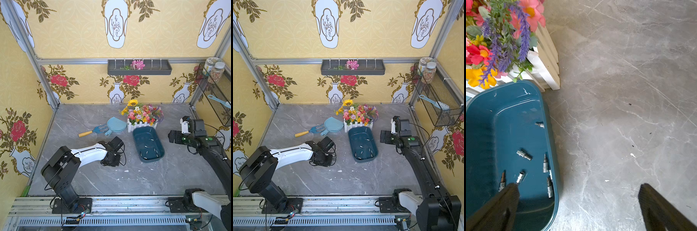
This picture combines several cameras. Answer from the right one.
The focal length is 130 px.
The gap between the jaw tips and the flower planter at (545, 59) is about 20.4cm.
